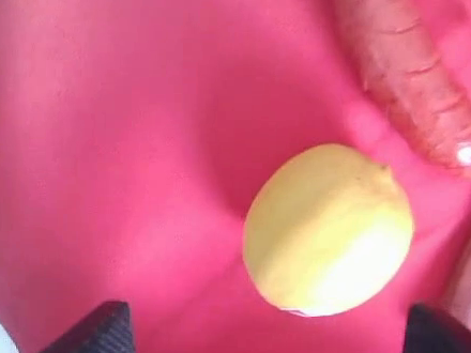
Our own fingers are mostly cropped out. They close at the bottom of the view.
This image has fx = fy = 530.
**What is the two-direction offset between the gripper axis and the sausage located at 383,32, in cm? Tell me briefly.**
Move the gripper 4.1 cm right and 6.1 cm up.

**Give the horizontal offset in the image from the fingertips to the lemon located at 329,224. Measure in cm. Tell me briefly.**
Should be 2.0 cm right.

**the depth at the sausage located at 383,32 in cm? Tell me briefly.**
Depth: 18.7 cm.

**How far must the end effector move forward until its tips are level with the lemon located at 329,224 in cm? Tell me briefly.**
Something like 5.8 cm.

